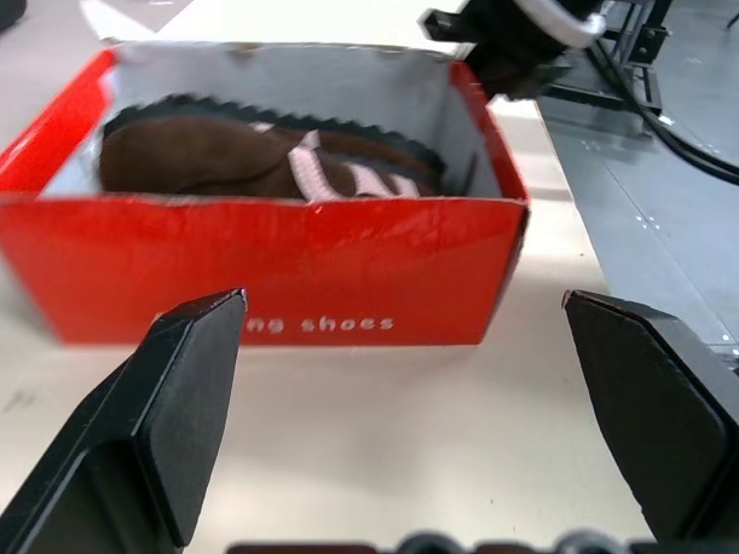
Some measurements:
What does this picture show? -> A robot gripper's view of an open red shoebox with brown shoes inside, sitting on a pale tabletop.
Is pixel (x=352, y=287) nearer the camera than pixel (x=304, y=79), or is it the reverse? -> Pixel (x=352, y=287)
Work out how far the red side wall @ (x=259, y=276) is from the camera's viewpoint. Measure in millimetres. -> Roughly 172mm
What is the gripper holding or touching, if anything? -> Nothing; its fingers are open and empty.
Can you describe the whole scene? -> An open red box containing brown shoes with pale pink straps or laces and dark soles sits on a light-coloured table. Two black gripper fingers reach in from the lower left and right. Behind the table are a grey floor, black cables and some dark equipment.
